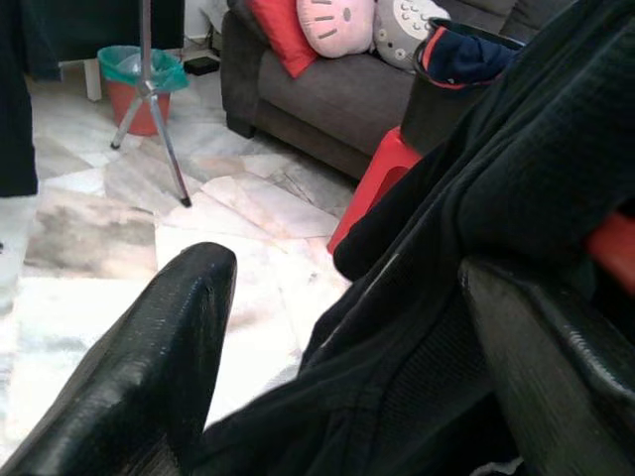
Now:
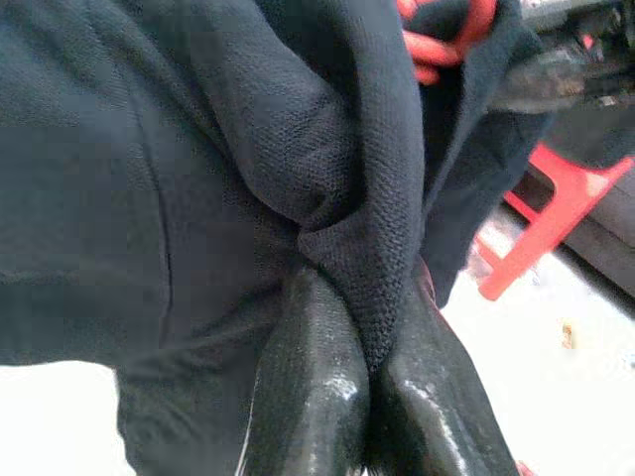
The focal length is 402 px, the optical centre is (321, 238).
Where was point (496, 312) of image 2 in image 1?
hidden
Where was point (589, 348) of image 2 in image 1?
hidden
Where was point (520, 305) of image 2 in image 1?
hidden
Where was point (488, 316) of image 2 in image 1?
hidden
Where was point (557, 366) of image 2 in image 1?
hidden
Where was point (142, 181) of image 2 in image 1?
out of view
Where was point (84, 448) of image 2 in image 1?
out of view
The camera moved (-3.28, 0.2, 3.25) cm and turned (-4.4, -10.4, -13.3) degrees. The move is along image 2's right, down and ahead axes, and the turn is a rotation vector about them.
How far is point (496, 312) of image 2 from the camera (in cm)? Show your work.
Same point in image 1: hidden, so can't triangulate
Depth by eye ≈ 115.2 cm
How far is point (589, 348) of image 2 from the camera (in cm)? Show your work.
Same point in image 1: hidden, so can't triangulate
Depth by eye ≈ 116.8 cm
